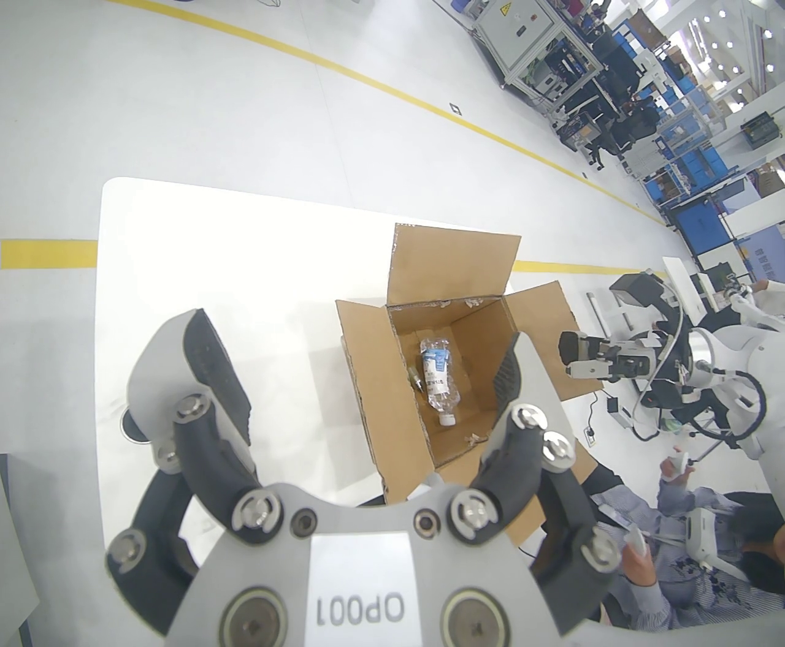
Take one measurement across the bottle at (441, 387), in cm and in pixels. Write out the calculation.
Actual span ≈ 17.8 cm
Opposite edges: (433, 338), (448, 426)
Span in pixels = √((448 - 433)² + (426 - 338)²) = 89 px
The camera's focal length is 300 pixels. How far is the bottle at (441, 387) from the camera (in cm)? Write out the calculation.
Depth = focal length · actual span / span in pixels = 300 · 17.8 / 89 = 60.0 cm
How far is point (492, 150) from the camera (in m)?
2.893
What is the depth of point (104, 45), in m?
1.148
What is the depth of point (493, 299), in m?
0.595
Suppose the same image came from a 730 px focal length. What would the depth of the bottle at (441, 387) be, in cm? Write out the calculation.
Depth = focal length · actual span / span in pixels = 730 · 17.8 / 89 = 146.0 cm
